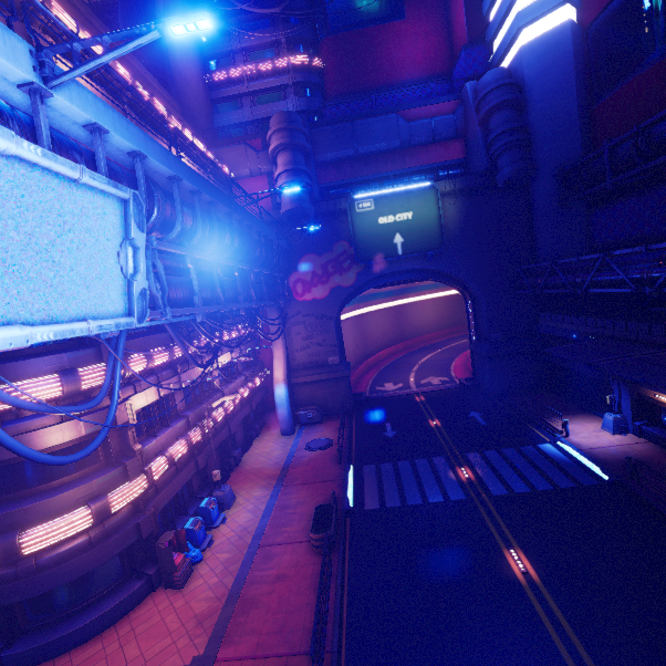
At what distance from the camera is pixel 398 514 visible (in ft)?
55.6

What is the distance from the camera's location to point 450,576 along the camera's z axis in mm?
12965

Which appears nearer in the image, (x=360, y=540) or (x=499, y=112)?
(x=360, y=540)

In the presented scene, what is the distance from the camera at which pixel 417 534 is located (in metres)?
15.4

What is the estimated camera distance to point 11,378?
37.5 feet

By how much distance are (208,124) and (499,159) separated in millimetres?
29841

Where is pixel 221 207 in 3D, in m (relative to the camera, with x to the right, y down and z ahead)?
(-4.81, -5.46, 15.38)

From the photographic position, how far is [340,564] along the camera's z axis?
14161 millimetres

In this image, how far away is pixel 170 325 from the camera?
12.9m

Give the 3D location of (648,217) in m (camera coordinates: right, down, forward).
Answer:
(19.02, -6.96, 21.11)

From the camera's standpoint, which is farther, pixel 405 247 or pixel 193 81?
pixel 193 81

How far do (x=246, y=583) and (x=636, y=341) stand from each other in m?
22.5

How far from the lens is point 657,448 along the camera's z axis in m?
18.6

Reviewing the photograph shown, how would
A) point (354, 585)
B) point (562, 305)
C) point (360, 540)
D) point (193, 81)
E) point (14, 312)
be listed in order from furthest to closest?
point (193, 81) → point (562, 305) → point (360, 540) → point (354, 585) → point (14, 312)

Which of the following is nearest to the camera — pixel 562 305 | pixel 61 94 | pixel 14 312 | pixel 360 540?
pixel 14 312

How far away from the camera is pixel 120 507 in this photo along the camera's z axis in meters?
13.2

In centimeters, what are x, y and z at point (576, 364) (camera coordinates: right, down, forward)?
(1745, 224, 2517)

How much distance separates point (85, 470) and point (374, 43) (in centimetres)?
4666

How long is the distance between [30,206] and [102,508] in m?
11.2

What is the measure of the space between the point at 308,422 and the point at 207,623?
1831 centimetres

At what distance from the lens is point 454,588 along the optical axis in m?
12.5

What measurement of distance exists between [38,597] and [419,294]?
196ft

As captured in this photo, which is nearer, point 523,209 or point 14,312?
point 14,312
